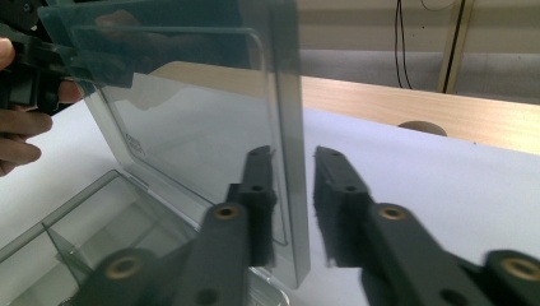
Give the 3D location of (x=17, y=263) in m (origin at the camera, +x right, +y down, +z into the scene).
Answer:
(-0.201, 0.088, 0.219)

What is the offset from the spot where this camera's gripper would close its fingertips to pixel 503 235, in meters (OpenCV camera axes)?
(0.138, 0.045, 0.059)

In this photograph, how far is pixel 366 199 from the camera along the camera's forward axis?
0.073 meters

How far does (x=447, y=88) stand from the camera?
4.331 feet

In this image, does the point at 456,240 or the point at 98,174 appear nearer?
the point at 456,240

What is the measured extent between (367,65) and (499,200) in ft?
4.487

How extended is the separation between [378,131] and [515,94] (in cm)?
141.2

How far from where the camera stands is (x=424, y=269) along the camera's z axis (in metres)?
0.051

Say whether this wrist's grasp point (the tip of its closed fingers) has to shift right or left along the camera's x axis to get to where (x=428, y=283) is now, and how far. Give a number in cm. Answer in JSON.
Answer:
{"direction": "right", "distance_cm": 1.9}

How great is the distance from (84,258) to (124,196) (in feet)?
0.187

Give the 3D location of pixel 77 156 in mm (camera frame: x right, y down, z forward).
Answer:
(-251, 5, 358)

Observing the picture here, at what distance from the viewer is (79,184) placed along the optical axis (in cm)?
31.1

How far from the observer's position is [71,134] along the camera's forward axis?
1.338 ft

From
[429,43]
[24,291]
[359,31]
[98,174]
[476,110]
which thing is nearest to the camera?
[24,291]

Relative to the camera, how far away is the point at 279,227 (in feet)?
0.375

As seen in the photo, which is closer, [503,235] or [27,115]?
[503,235]

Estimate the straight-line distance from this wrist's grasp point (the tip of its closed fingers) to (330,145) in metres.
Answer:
0.162

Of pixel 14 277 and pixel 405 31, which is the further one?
pixel 405 31

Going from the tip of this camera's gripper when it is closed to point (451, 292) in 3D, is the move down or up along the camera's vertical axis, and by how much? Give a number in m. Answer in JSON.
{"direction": "down", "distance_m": 0.017}

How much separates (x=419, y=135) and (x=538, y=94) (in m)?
1.417

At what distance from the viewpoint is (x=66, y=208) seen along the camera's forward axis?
222mm

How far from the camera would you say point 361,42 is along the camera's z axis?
1.364 meters

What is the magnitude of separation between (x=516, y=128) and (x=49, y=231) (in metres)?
0.425

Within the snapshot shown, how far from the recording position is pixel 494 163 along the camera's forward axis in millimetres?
212

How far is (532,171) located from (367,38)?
1.300m

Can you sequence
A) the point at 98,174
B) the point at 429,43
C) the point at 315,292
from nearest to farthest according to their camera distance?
the point at 315,292
the point at 98,174
the point at 429,43

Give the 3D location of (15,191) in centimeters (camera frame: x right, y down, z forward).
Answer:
(-30.2, 4.7, 32.7)
